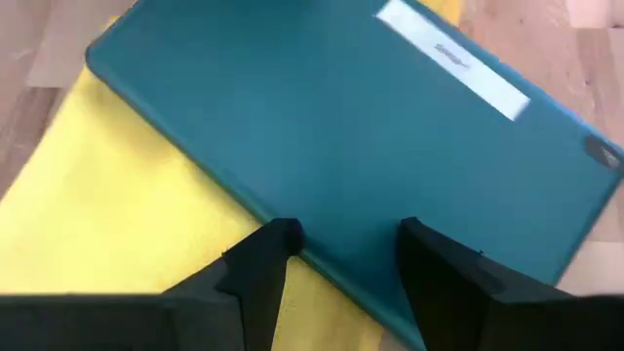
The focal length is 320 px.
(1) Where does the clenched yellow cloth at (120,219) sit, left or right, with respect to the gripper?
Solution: That's left.
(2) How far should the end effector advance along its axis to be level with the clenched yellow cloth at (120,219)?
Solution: 0.5 inches along the approach axis.
